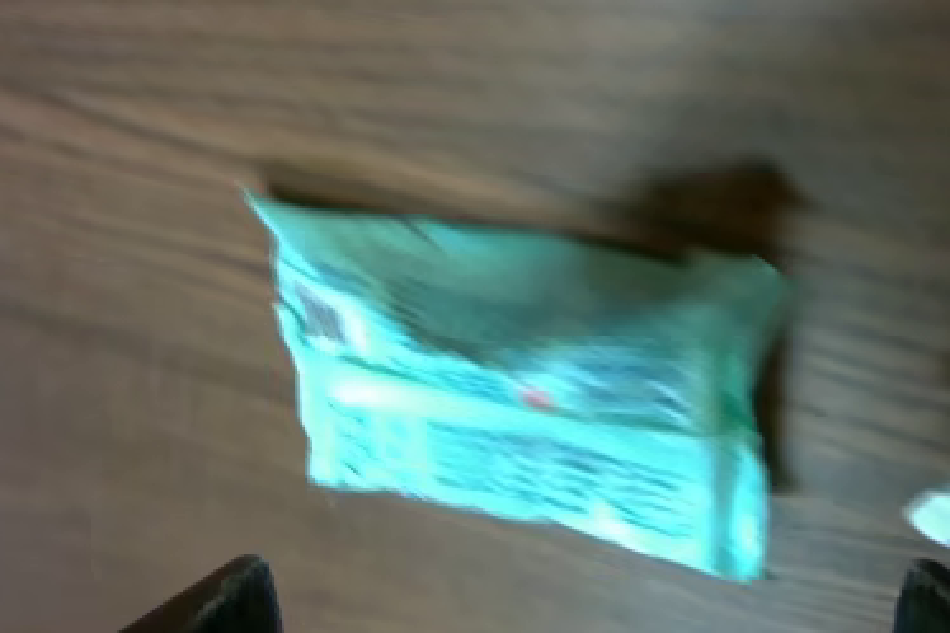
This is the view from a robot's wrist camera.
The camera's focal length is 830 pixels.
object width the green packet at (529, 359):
6.4 cm.
